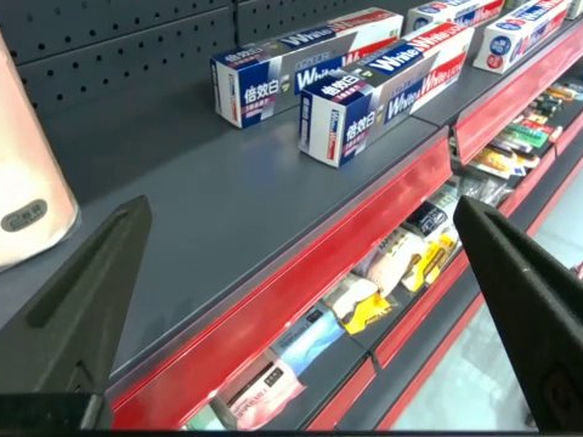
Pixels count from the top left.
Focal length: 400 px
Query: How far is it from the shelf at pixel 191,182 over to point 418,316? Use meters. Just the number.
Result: 0.569
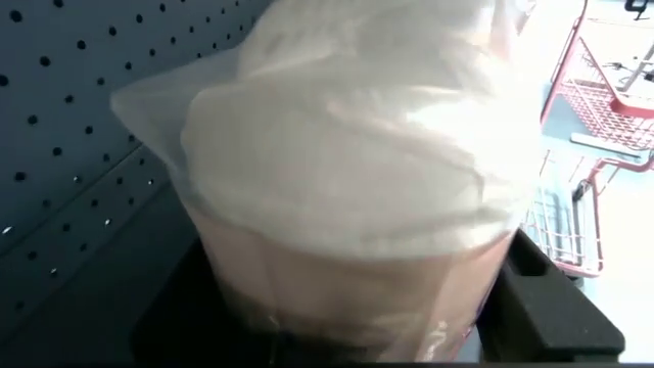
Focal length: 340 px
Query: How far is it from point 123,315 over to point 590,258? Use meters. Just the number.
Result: 1.596
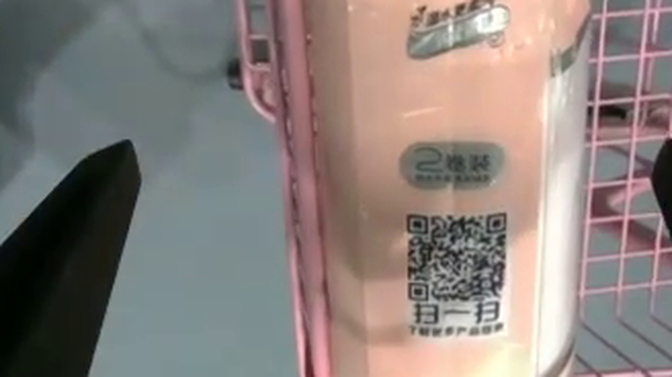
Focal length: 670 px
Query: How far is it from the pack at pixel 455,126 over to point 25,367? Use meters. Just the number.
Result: 0.122
